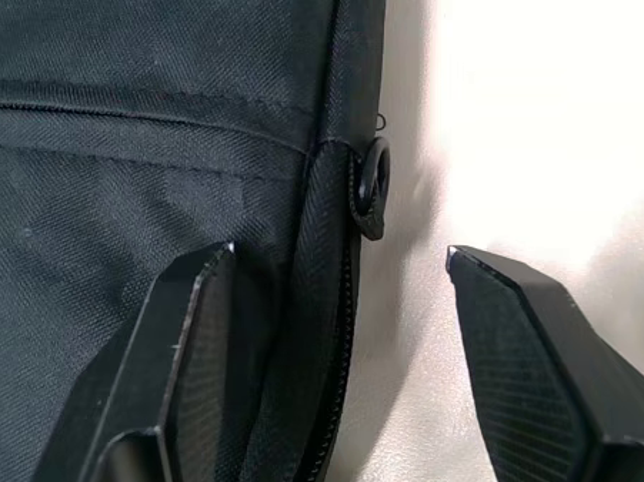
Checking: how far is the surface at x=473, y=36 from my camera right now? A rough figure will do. ~142 millimetres
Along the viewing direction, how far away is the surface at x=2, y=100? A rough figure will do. ~113 millimetres
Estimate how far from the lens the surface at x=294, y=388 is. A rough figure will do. ~100 millimetres
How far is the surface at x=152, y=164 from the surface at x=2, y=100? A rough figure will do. ~39 millimetres
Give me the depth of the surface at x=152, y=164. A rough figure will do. ~104 millimetres
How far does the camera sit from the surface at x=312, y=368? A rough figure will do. ~100 millimetres
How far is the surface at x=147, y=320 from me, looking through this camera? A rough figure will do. ~71 millimetres
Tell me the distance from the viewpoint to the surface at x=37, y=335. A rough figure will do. ~107 millimetres
